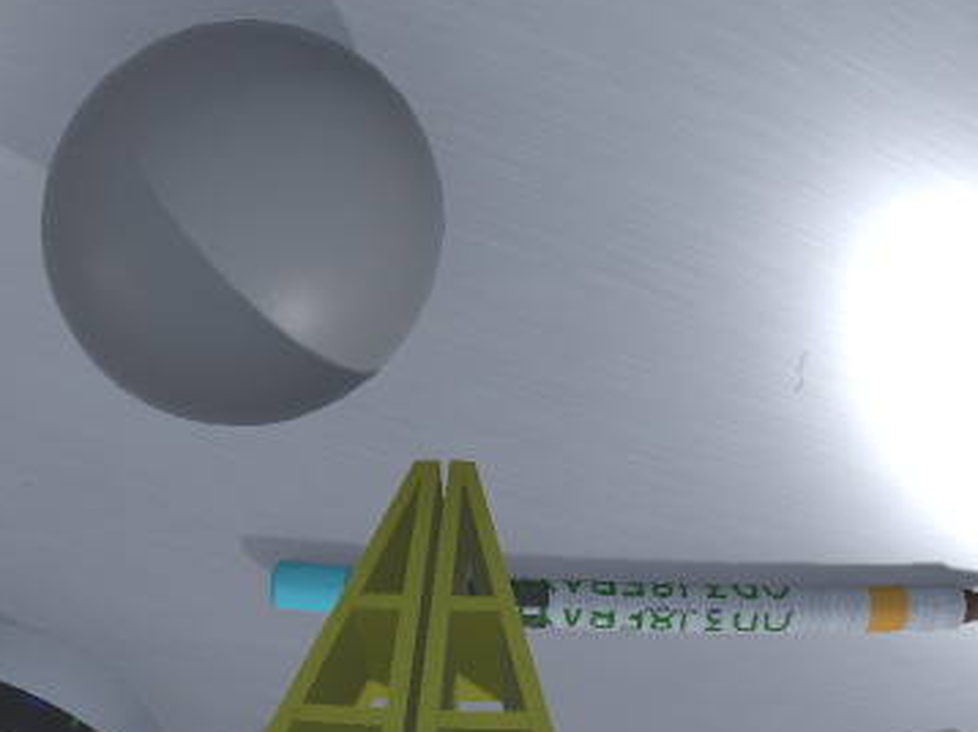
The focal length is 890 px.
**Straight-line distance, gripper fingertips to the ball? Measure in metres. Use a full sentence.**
The ball is located 0.05 m from the end effector's fingertips.

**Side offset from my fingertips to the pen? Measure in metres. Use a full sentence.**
To line the gripper up with the pen, it needs to move 0.04 m to the right.

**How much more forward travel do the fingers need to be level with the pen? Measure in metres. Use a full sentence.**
The pen lies ahead of the gripper tips, along the gripper axis, by 0.02 m.

